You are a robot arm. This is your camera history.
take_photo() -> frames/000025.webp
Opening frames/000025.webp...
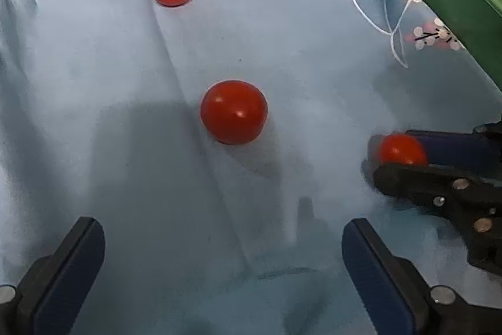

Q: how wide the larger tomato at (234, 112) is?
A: 3.2 centimeters
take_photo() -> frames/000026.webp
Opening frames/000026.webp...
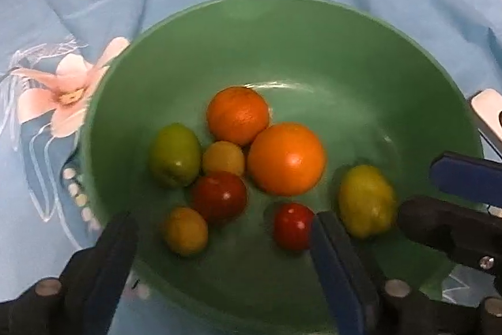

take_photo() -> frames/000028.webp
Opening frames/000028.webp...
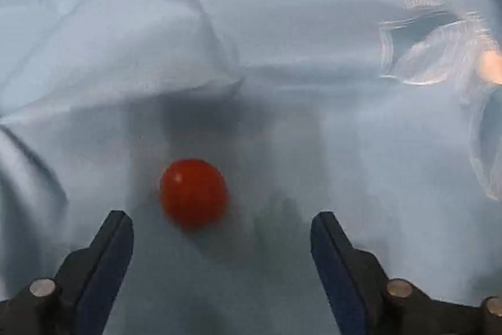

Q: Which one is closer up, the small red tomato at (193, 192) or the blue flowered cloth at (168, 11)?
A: The small red tomato
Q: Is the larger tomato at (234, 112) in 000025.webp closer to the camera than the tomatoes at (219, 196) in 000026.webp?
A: Yes
